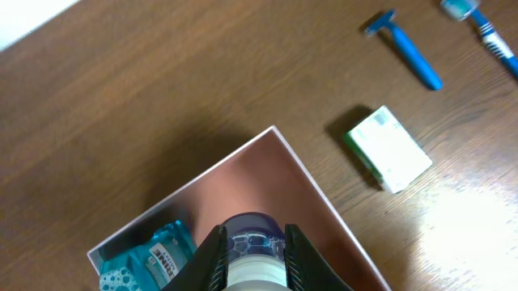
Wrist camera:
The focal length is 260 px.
Question: Does the end effector need a leftward or rightward shift to align with the toothbrush at (491,40)?
[a] right
[b] left
Answer: [a]

Question: Under 20 cm from my fingertips to the blue razor at (423,69)?
[a] No
[b] Yes
Answer: [a]

Question: Gripper-to-blue bottle at (144,267) alignment offset, please.
[a] 8.2 cm to the right, 8.9 cm up
[b] 8.2 cm to the left, 8.9 cm up
[c] 8.2 cm to the left, 8.9 cm down
[d] 8.2 cm to the right, 8.9 cm down
Answer: [c]

Question: how far ahead of the gripper tips is the small green-and-white box at (389,152) along its axis
[a] 18.6 cm
[b] 35.0 cm
Answer: [a]

Question: In the wrist cam, what up/down offset separates the end effector's pointing axis from the toothbrush at (491,40)?
[a] 4.8 cm down
[b] 4.8 cm up
Answer: [b]

Question: How much left-right adjustment before the fingers are lined up with the small green-and-white box at (389,152)?
[a] 14.4 cm to the right
[b] 14.4 cm to the left
Answer: [a]

